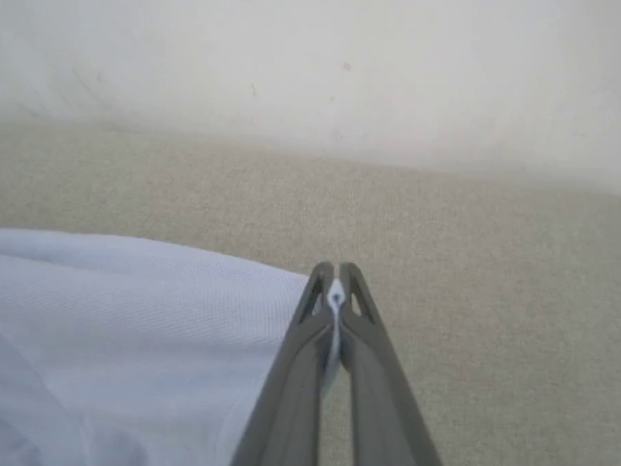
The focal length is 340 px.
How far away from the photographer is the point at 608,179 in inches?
18.62

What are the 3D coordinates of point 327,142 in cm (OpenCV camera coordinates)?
(2.5, -13.8, 51.3)

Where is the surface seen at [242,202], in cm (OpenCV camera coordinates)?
(-6.7, -3.0, 33.9)

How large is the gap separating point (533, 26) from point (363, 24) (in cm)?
17.6

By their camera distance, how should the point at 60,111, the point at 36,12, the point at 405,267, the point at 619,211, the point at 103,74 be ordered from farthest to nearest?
the point at 60,111
the point at 103,74
the point at 36,12
the point at 619,211
the point at 405,267

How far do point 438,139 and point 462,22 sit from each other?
0.165m

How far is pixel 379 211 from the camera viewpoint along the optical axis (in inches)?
12.99

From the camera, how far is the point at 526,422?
8.60 inches

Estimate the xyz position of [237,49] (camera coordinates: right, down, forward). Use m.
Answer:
(-0.089, -0.222, 0.408)

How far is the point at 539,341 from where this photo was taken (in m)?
0.249

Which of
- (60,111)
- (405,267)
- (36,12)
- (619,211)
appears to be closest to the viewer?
(405,267)

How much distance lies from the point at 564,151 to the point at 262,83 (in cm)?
43.4

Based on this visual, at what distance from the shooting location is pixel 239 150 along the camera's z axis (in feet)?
1.304

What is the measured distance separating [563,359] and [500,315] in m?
0.054

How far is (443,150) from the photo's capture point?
485 mm

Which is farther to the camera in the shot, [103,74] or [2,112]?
[2,112]

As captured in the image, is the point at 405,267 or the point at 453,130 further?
the point at 453,130

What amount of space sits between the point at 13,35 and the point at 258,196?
41.7 centimetres

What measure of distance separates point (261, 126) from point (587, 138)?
0.460m

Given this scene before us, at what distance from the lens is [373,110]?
1.473 ft

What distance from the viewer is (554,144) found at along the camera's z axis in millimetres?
442

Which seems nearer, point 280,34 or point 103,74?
point 280,34

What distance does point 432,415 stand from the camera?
22.2 cm
